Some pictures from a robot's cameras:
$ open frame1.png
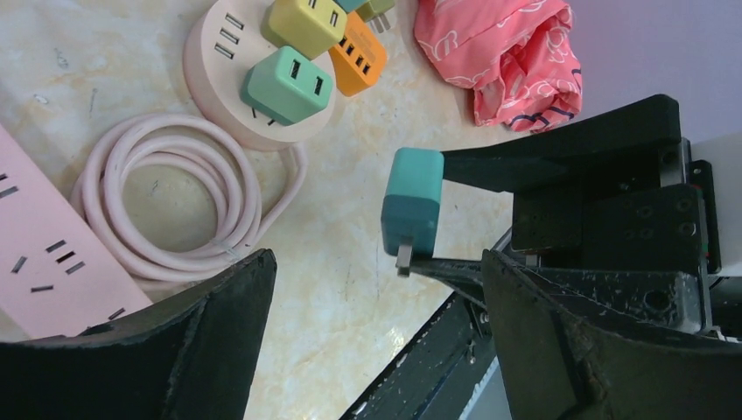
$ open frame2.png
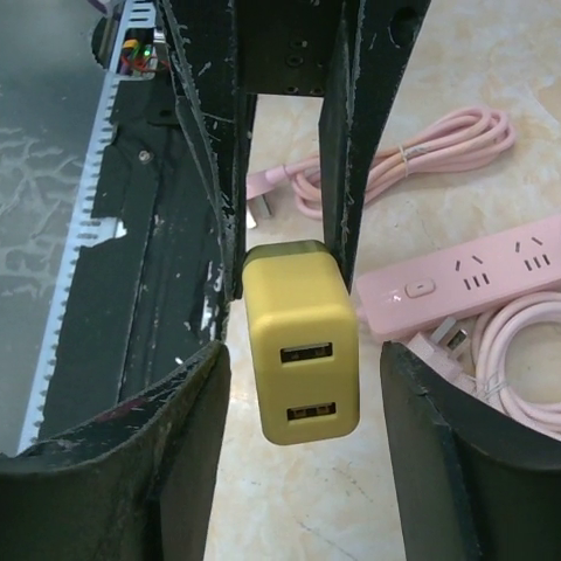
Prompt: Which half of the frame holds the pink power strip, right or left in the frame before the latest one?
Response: left

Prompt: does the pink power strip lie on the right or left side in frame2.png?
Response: right

